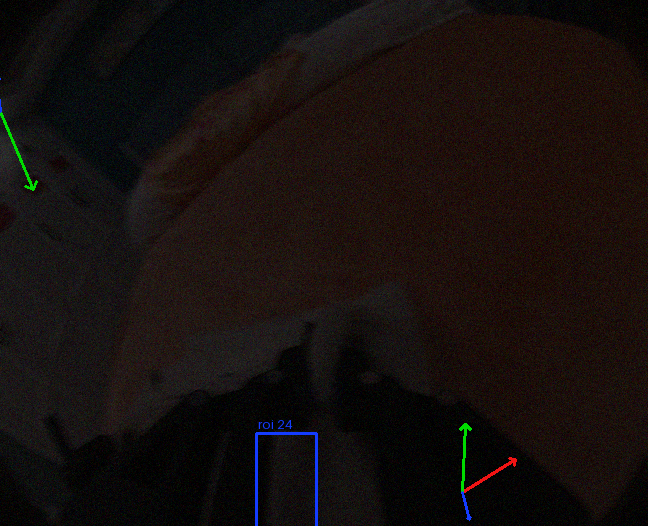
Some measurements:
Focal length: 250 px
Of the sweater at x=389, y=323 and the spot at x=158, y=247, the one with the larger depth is the spot at x=158, y=247.
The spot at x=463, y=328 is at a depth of 0.11 m.
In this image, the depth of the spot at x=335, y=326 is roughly 0.11 m.
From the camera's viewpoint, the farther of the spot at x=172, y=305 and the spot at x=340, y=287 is the spot at x=172, y=305.
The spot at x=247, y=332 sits 0.21 m from the camera.
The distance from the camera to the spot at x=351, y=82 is 0.47 m.
